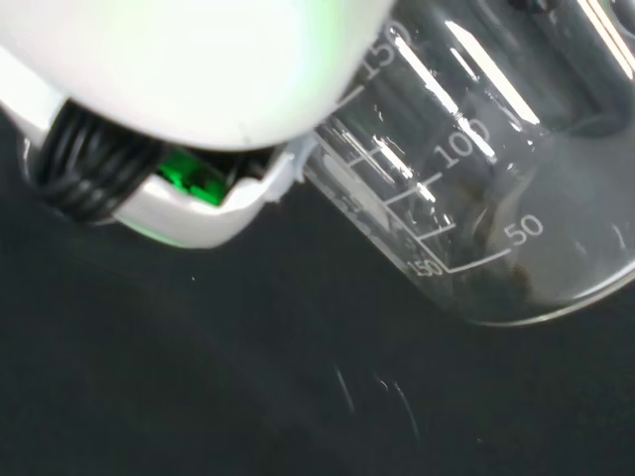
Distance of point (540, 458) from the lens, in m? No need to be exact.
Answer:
Approximately 0.34 meters.
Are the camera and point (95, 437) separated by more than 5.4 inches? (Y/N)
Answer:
Y
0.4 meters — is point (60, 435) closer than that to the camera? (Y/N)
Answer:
Y
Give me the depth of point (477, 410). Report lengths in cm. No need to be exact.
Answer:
About 33 centimeters from the camera.
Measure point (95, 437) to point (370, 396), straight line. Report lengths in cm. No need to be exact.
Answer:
About 13 centimeters apart.
